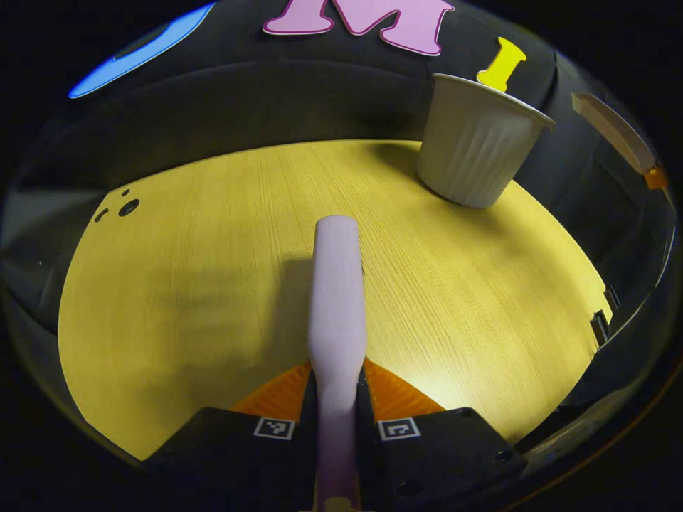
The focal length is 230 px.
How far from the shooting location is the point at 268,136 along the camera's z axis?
41.3 centimetres

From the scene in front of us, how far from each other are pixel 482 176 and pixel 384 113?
28.5 cm

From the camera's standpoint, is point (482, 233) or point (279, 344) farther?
point (482, 233)

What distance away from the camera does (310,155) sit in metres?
0.422

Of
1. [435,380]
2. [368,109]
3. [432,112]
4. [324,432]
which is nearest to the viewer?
[324,432]

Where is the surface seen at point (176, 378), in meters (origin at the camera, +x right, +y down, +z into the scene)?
(-0.171, 0.144, 0.156)

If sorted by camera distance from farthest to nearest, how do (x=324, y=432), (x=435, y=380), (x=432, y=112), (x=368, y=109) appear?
(x=368, y=109), (x=432, y=112), (x=435, y=380), (x=324, y=432)

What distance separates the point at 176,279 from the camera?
9.00 inches

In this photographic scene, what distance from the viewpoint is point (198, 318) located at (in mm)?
204

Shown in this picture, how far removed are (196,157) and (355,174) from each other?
359 mm

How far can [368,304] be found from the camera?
0.774 ft

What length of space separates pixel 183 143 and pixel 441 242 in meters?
0.535

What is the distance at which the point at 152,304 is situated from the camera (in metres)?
0.202

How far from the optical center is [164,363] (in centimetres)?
16.4

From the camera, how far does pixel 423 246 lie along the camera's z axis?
0.961 feet

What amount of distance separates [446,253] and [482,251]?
0.071m

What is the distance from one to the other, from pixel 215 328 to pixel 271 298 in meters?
0.073

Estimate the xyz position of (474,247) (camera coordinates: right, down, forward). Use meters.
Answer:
(0.199, -0.015, 0.301)

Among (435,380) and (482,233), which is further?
(482,233)

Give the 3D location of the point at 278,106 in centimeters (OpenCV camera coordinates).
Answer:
(-12.2, -33.6, 34.4)

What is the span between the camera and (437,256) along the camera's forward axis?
0.933 ft

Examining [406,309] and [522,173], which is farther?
[522,173]

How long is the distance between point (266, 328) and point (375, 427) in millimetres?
167
